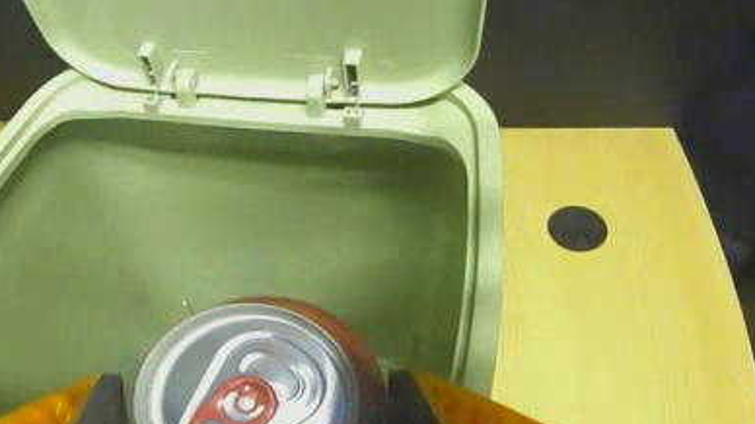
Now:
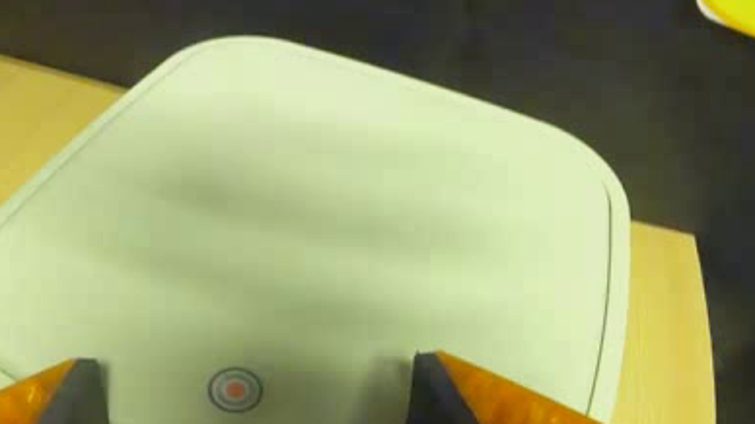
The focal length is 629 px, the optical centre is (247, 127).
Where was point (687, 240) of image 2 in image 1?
[665, 133]
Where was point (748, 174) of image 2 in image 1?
[698, 53]
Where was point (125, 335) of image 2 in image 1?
[23, 346]
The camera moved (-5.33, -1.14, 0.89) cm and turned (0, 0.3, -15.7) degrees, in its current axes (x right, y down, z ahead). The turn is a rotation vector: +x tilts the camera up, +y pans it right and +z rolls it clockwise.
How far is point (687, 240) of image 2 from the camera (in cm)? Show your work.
In image 1: (665, 133)
Lens distortion: too large to triangulate
Depth: about 50.0 cm
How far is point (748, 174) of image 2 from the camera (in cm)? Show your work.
In image 1: (698, 53)
Lens distortion: too large to triangulate
Depth: about 40.5 cm
